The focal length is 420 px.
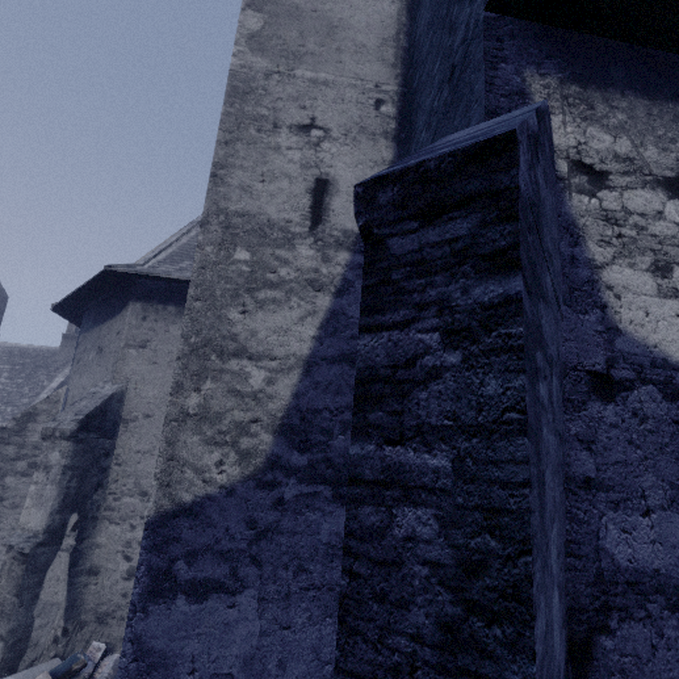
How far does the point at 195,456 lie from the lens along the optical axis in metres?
4.31

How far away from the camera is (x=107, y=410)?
7924 millimetres

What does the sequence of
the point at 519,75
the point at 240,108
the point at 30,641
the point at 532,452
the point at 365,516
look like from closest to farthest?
the point at 532,452 < the point at 365,516 < the point at 519,75 < the point at 240,108 < the point at 30,641

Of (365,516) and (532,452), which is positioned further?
(365,516)

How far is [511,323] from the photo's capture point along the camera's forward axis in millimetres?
1389

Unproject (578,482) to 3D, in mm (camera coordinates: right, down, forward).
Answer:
(1361, 821, 2338)

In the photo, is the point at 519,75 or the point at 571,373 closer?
the point at 571,373

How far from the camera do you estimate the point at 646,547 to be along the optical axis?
89.8 inches

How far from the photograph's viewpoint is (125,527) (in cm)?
771

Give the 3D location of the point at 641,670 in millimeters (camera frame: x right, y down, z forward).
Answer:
(1575, 1730, 2088)

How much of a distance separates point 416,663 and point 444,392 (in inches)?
32.5

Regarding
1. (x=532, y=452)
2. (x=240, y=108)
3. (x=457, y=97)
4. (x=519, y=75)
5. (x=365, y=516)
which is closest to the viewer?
(x=532, y=452)

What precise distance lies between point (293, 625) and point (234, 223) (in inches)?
175

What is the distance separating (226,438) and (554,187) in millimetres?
3687

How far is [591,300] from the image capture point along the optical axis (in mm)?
2705

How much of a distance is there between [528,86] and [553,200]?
44.4 inches

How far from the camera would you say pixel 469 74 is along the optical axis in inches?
136

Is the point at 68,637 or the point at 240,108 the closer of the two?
the point at 240,108

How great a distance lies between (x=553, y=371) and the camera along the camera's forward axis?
213 cm

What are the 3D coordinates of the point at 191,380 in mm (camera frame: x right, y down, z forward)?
(-1604, 455, 4548)

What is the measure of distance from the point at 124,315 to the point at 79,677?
6280 mm

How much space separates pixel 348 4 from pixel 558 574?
776 cm

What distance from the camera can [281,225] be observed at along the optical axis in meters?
5.28
